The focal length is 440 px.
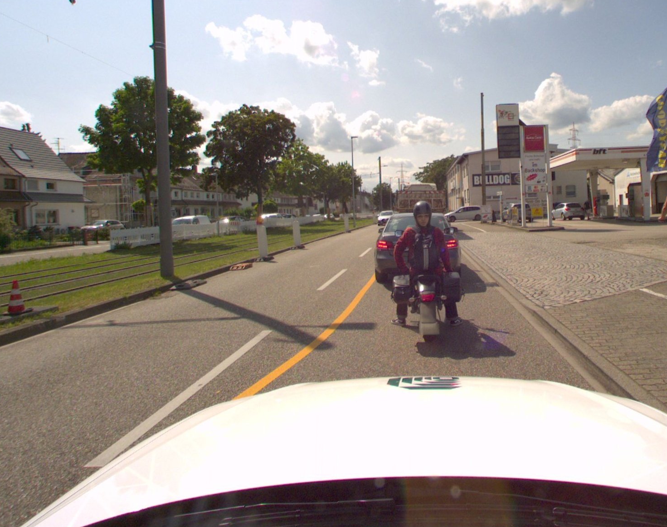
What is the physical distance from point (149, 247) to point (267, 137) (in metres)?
18.7

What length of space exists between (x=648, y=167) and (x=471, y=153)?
3268cm

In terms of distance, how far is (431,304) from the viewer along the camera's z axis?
496 centimetres

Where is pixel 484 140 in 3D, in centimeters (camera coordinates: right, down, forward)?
(1274, -1013, 3460)

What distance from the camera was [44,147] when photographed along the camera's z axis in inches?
1914

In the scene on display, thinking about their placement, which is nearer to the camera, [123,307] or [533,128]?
[123,307]

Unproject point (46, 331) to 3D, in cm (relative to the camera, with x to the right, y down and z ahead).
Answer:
(-414, 93, 768)

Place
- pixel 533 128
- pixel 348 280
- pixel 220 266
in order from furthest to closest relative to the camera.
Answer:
pixel 533 128 > pixel 220 266 > pixel 348 280

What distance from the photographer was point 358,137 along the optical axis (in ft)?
137

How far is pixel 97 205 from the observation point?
54204 mm

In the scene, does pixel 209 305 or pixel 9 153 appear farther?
pixel 9 153

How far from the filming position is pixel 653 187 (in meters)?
36.7

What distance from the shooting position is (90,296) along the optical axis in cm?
994

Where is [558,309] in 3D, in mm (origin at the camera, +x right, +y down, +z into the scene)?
(3189, 662, 5847)

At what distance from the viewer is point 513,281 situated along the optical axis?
336 inches

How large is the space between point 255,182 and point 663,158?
108 ft

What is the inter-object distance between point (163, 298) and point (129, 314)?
170cm

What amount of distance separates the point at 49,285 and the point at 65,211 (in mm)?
38537

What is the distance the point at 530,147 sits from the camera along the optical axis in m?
23.7

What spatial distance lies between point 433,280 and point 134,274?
11.2m

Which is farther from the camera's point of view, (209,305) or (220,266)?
(220,266)

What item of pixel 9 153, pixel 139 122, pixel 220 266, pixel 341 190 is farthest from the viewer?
pixel 341 190

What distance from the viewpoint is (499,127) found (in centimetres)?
2398
